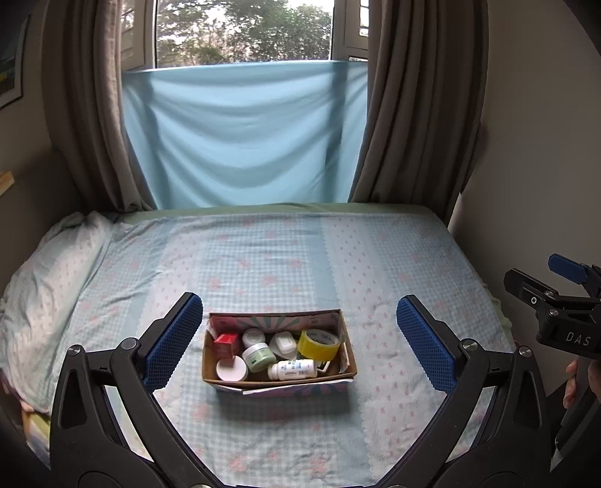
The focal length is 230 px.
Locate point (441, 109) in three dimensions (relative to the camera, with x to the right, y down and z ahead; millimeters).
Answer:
(635, -546, 795)

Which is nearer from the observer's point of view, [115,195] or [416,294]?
[416,294]

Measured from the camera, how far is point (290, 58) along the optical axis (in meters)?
0.844

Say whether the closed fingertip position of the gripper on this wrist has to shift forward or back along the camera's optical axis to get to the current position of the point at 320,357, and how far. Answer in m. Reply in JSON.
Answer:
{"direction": "forward", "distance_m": 0.326}

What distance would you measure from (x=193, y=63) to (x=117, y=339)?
1.165m

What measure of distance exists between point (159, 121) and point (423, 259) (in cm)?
133.4

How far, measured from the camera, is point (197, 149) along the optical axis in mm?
1029

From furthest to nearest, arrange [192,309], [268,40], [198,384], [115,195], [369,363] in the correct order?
[115,195] → [268,40] → [369,363] → [198,384] → [192,309]

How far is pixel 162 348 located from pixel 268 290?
0.618 meters

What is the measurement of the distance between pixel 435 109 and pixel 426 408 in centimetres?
109.4

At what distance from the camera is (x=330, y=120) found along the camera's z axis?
1016 mm

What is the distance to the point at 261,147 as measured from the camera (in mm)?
1069

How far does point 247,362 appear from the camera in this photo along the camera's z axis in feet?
1.490

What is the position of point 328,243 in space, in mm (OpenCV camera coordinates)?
(101, 48, 839)

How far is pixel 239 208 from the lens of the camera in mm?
975

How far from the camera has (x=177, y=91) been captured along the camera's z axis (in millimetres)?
831

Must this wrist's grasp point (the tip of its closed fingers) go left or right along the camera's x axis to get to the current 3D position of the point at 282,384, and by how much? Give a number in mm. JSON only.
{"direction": "left", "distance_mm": 35}

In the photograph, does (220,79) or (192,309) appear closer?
(192,309)

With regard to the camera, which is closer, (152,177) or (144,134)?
(144,134)

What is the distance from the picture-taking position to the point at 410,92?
0.728m

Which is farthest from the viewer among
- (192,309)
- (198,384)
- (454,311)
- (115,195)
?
(115,195)

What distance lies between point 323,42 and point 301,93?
0.942 feet

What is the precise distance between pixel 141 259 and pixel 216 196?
57.8 centimetres

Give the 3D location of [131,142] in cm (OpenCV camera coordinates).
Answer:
(-86.4, -44.7, 88.7)

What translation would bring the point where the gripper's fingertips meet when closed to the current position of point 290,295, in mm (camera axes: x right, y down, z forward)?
(-30, 159, 533)

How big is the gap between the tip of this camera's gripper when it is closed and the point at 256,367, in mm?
432

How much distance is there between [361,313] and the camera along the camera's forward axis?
62.2 centimetres
